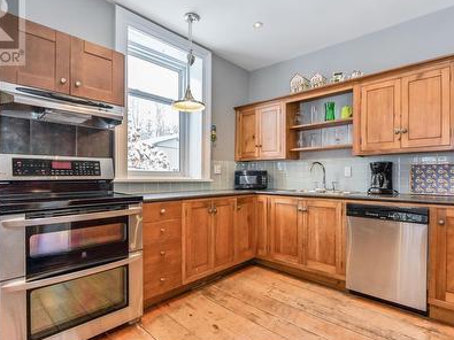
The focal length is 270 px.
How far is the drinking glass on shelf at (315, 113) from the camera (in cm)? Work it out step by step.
Edges: (314, 105), (314, 123)
Physical span ≈ 22.6 cm
Span in pixels = 123 - 105 = 18 px
Distance = focal length · physical span / span in pixels = 270 · 22.6 / 18 = 339.0 cm
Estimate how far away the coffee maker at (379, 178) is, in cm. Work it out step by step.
Edges: (381, 161), (381, 194)
Physical span ≈ 34.0 cm
Span in pixels = 194 - 161 = 33 px
Distance = focal length · physical span / span in pixels = 270 · 34.0 / 33 = 278.2 cm
